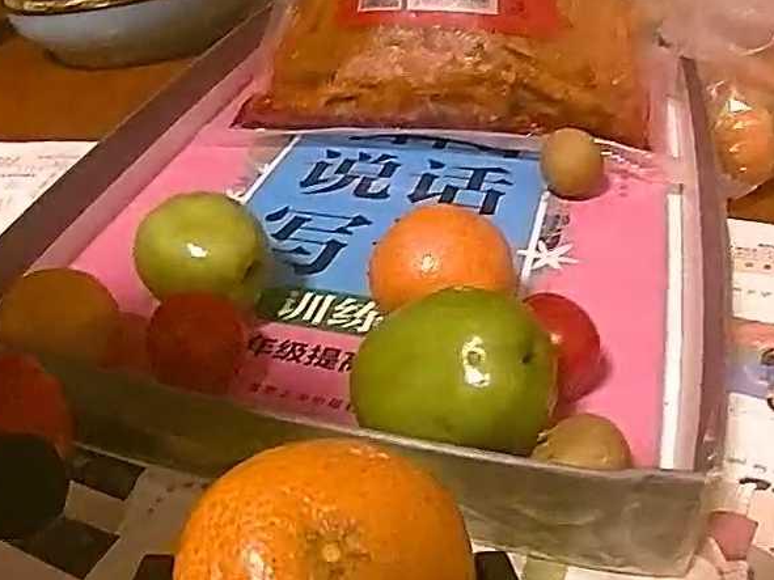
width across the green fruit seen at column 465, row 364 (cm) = 4.5
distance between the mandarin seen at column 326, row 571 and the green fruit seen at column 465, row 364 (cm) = 8.6
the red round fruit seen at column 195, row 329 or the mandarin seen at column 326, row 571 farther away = red round fruit
